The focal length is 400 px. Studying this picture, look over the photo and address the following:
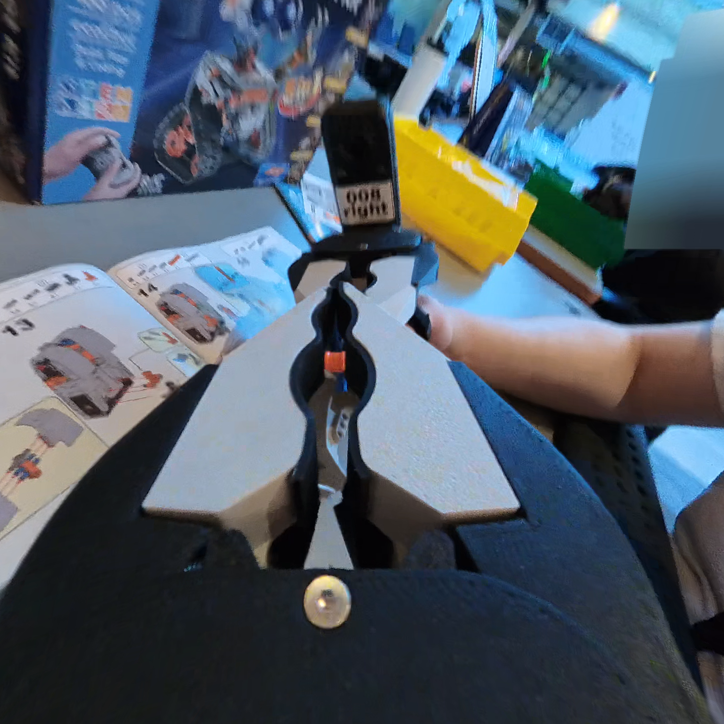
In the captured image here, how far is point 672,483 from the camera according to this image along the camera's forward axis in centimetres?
214.8

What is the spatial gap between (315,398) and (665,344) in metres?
0.334

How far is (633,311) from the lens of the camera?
1.029m

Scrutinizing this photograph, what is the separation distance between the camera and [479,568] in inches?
2.42

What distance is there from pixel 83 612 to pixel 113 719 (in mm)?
16

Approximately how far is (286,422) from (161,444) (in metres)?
0.024

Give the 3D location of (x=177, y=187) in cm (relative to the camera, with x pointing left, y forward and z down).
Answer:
(17.2, 34.3, -16.3)

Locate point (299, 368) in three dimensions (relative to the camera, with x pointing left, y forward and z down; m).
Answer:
(0.016, 0.096, 0.001)

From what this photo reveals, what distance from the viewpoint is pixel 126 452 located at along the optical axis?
0.074 metres

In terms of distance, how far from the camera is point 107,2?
7.76 inches

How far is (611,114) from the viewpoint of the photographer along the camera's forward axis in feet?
10.364

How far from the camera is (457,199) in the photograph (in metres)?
0.585

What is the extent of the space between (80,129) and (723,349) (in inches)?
20.46

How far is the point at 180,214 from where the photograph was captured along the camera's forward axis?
0.334 metres

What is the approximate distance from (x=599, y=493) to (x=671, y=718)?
33.7 cm

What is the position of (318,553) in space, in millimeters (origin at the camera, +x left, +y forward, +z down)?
(24, 211, 95)

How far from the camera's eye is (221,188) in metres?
0.390

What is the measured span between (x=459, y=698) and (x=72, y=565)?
5.4cm
